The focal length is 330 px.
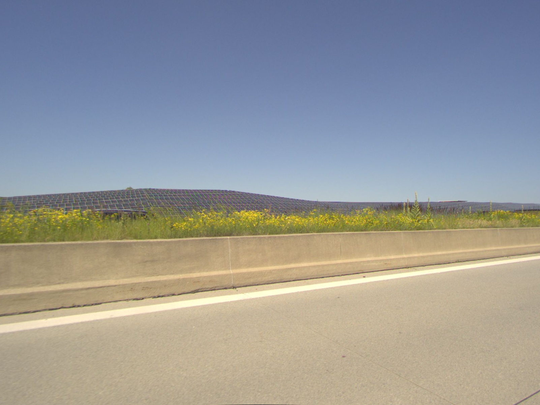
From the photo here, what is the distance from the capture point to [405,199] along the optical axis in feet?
35.9

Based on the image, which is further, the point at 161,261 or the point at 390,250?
the point at 390,250

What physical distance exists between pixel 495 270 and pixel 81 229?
9.47m

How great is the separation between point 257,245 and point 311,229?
62.3 inches

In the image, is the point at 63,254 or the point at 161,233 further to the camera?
the point at 161,233

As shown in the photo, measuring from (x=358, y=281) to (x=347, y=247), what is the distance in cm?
123

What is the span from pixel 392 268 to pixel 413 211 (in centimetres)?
437

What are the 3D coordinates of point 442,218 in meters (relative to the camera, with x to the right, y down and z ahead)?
(5.89, 0.51, 11.51)

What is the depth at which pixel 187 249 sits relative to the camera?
5.77 metres

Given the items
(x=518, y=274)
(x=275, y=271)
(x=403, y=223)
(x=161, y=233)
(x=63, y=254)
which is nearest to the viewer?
(x=63, y=254)

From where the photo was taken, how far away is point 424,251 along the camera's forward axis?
30.4ft

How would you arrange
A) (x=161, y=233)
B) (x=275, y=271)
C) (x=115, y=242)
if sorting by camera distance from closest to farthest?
(x=115, y=242) < (x=161, y=233) < (x=275, y=271)

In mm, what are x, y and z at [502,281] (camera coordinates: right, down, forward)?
(4836, 1588, 7053)

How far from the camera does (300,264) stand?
6972mm

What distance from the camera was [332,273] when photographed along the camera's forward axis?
7.39 m

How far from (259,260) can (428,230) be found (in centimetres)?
560

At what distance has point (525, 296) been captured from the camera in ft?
19.3

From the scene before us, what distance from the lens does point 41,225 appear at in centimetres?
581

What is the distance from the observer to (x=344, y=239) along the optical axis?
7.77m

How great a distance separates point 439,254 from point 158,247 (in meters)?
7.82

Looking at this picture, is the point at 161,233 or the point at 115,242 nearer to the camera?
the point at 115,242

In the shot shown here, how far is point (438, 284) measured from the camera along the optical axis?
22.2ft

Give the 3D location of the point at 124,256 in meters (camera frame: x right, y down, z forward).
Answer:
(-2.32, 0.83, 5.21)
